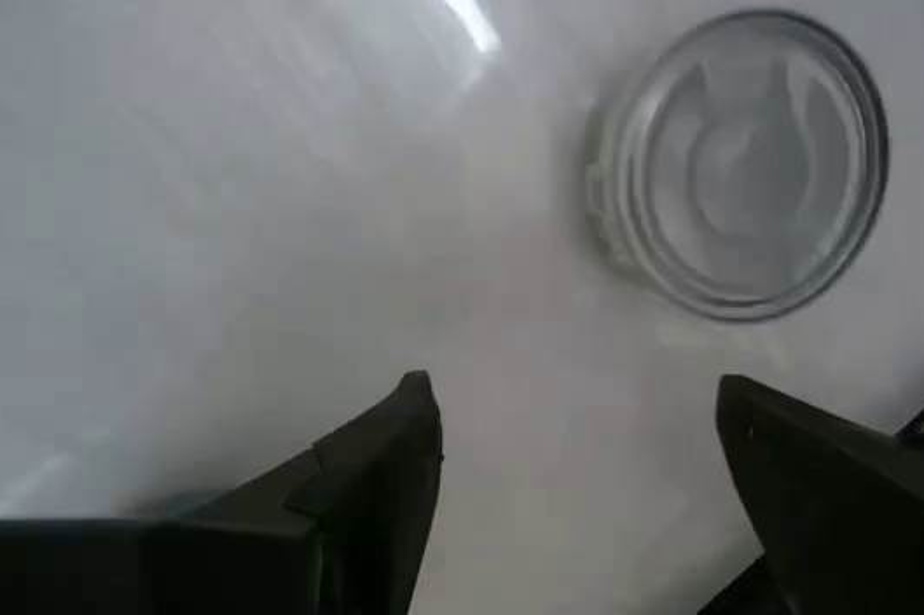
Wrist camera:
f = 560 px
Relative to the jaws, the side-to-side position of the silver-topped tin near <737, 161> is 4.9 cm to the right.
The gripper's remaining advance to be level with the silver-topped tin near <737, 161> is 7.5 cm.
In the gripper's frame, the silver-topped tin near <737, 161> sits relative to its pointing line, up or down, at 3.7 cm up.
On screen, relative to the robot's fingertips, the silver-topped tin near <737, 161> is higher.
